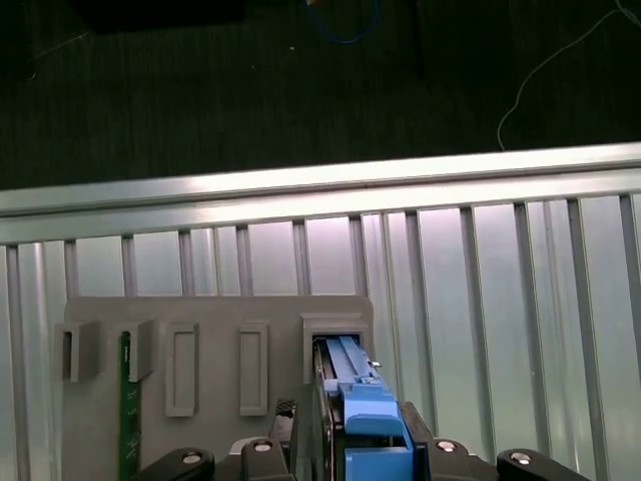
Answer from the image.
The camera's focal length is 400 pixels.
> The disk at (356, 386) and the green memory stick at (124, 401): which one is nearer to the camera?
the disk
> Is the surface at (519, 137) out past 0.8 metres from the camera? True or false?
true
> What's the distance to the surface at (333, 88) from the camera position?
1.103 metres
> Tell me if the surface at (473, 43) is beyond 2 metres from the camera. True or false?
false
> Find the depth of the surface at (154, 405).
0.259 metres
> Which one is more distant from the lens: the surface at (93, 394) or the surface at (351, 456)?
the surface at (93, 394)
